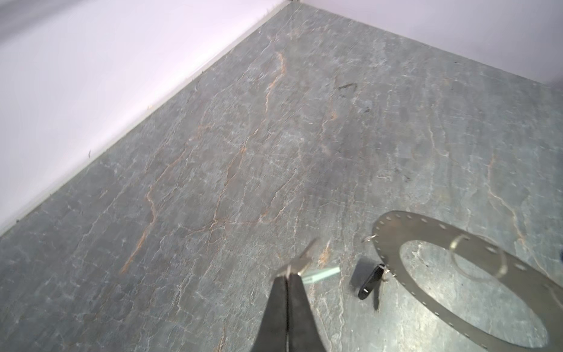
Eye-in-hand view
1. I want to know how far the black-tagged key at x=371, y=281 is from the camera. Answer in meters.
0.256 m.
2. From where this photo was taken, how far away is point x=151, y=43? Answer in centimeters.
38.5 cm.
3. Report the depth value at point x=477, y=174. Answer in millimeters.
324 mm.
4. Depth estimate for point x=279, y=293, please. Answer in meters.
0.081 m.
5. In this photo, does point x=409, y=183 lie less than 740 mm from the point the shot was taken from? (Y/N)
Y.
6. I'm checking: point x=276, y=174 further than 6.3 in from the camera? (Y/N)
Y.
